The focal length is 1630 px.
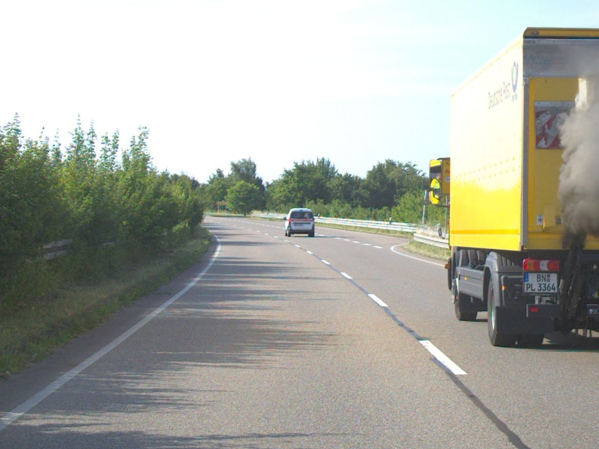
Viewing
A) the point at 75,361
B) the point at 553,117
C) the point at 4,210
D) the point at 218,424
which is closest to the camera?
the point at 218,424

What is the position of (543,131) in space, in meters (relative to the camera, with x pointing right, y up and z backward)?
(2.31, 0.87, -15.49)

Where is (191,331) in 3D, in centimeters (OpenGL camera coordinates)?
(-141, -138, -2130)

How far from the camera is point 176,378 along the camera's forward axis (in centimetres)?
1515

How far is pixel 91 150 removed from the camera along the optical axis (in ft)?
101

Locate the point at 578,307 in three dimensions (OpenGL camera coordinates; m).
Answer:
(2.69, -0.80, -15.76)

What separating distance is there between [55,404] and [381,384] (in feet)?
10.9

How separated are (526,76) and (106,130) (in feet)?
57.6

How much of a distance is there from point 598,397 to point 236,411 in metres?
3.33

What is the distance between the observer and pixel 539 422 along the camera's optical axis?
1223 centimetres

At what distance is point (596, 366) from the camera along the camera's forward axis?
16.9 meters

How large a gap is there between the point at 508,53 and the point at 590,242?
192cm

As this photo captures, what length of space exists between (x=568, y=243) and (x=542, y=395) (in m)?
1.84

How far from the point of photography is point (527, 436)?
37.5ft

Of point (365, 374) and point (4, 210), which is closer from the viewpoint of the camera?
point (365, 374)

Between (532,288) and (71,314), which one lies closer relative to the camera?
(532,288)

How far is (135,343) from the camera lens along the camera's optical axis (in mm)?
19220

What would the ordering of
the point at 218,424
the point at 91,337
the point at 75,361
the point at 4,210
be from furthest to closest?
1. the point at 91,337
2. the point at 4,210
3. the point at 75,361
4. the point at 218,424

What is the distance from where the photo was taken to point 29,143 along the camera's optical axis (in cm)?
2108

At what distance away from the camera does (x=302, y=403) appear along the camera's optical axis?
43.7ft

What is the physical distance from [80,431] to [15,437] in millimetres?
546

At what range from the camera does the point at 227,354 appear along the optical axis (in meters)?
17.9

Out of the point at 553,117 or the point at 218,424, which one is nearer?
the point at 218,424
